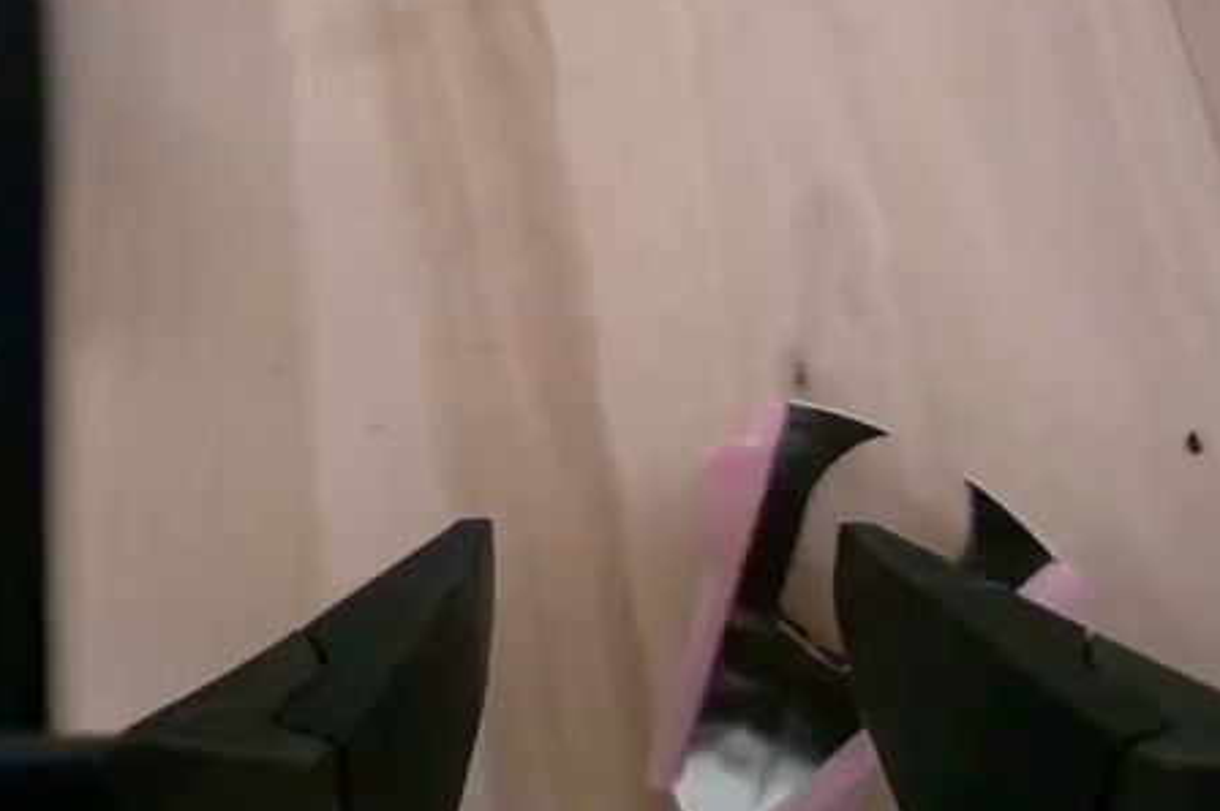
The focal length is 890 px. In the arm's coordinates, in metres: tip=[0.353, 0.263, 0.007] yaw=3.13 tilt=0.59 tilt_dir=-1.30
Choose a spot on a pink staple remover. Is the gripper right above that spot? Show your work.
Pink staple remover: pixel (772, 632)
Spot straight below the gripper: (688, 565)
Error right in the picture ≈ 0.011 m
Error up in the picture ≈ -0.009 m
Picture right, in the arm's axes = (cos(yaw), sin(yaw)) = (cos(3.13), sin(3.13)) = (-1.000, 0.012)
Picture up, in the arm's axes = (-sin(yaw), cos(yaw)) = (-0.012, -1.000)
Move = error right * picture right + error up * picture up = 0.011 * (-1.000, 0.012) + (-0.009) * (-0.012, -1.000) = (-0.011, 0.009) m
Target = tip + move = (0.353, 0.263) + (-0.011, 0.009) = (0.342, 0.272) m
Distance to move = sqrt((-0.011)^2 + 0.009^2) = 0.014 m
Lined up (within 0.02 m)? 0.014 < 0.02, so yes
